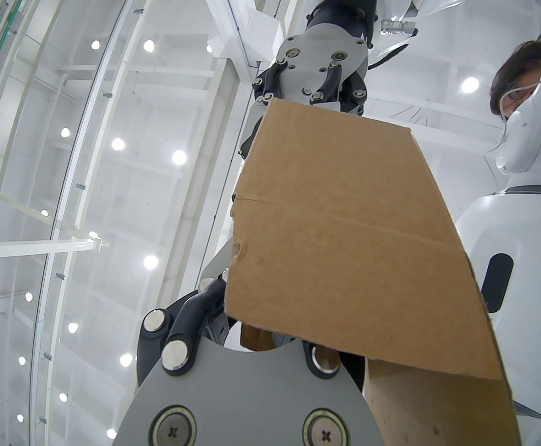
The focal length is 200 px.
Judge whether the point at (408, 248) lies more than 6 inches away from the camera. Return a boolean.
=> false
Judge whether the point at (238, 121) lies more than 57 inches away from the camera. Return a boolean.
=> true
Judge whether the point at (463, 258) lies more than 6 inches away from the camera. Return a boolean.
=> false
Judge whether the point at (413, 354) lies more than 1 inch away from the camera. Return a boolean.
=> true
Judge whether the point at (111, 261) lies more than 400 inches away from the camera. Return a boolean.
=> false
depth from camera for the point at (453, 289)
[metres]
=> 0.061
